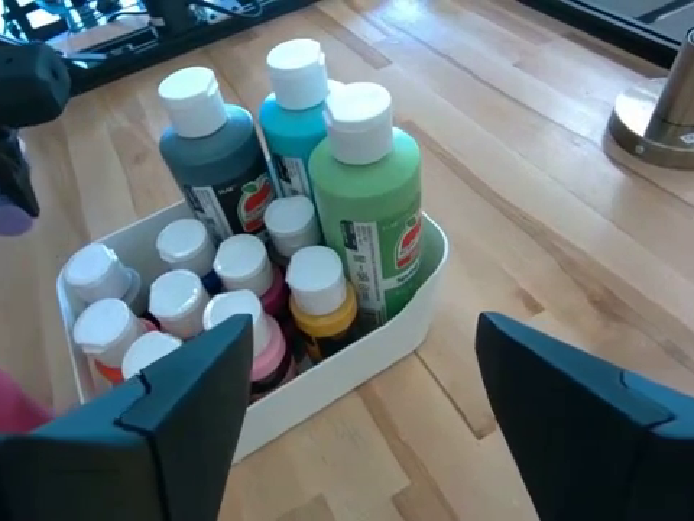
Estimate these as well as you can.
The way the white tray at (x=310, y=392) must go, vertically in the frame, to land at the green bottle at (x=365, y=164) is up.
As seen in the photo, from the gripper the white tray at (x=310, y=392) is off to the left.
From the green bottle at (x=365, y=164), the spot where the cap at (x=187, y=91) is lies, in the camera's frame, 3.1 inches left, 1.4 inches up and 0.7 inches forward.
